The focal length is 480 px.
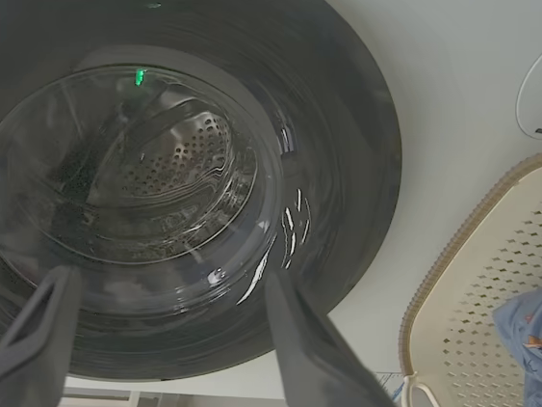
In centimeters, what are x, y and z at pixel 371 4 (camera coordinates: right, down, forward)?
(7.6, -15.4, 39.3)

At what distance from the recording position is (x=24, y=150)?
39.3 centimetres

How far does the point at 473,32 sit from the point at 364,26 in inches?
3.69

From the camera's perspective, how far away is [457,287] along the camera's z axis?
0.539 m

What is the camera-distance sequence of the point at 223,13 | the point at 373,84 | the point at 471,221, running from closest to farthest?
the point at 223,13 < the point at 373,84 < the point at 471,221

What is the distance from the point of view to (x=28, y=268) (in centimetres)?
45.9

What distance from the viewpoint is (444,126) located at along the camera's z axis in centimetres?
47.5

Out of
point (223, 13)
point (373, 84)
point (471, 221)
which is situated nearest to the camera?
point (223, 13)

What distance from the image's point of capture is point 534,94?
479mm

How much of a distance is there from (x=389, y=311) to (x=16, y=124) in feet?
1.527

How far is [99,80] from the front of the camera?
382 millimetres

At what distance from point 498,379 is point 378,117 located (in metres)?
0.330

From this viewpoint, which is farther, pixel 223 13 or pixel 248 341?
pixel 248 341

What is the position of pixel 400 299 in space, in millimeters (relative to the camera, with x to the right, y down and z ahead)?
(145, 113, 596)

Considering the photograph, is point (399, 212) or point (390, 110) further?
point (399, 212)

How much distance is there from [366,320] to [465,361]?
107 millimetres

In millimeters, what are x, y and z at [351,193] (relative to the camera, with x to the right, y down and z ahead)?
(68, -8, 442)

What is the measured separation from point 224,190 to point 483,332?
316mm

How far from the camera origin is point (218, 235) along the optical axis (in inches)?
20.57

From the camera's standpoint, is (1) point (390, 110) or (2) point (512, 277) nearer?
(1) point (390, 110)

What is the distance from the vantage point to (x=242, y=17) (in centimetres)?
32.7

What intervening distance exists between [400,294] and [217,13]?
1.318ft

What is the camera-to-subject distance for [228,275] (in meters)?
0.523
